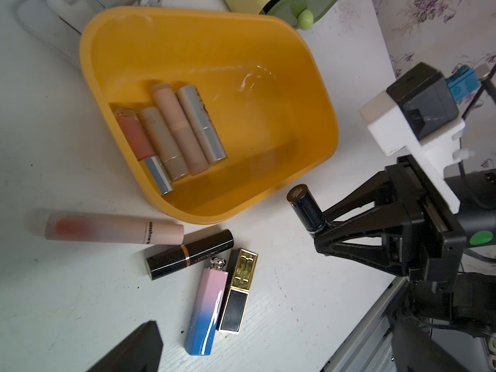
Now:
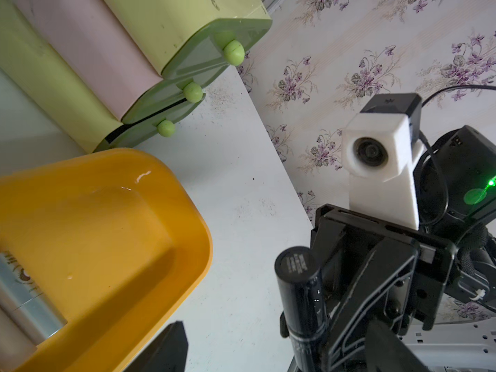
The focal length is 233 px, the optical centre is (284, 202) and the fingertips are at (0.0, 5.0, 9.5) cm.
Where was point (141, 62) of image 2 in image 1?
out of view
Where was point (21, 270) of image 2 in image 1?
[203, 104]
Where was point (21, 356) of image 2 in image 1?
[201, 166]
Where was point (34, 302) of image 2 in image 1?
[209, 130]
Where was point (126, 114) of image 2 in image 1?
out of view
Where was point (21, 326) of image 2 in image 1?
[201, 145]
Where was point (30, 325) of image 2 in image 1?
[206, 147]
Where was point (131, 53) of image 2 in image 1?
out of view
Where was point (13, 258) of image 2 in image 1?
[199, 93]
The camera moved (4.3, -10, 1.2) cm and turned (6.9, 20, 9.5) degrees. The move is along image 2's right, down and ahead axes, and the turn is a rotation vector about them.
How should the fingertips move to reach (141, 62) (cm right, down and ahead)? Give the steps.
Match in image 1: out of view, so can't triangulate
Depth by eye ~ 20.9 cm
Right of the camera ~ -12.9 cm
Down from the camera ~ -11.8 cm
Offset = (right, down, depth) - fingertips = (-12.9, -11.8, 20.9) - (0.0, 5.0, 9.5) = (-12.9, -16.8, 11.4) cm
If I closed now, would that point be between the fingertips? no
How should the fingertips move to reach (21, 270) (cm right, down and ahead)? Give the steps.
Match in image 1: (203, 104)
Lens distortion: small, but non-square pixels can throw off triangulation
Depth by eye ~ 19.4 cm
Right of the camera ~ -22.0 cm
Down from the camera ~ 5.3 cm
Offset = (right, down, depth) - fingertips = (-22.0, 5.3, 19.4) - (0.0, 5.0, 9.5) = (-22.0, 0.3, 9.9) cm
If I closed now, would that point be between the fingertips? no
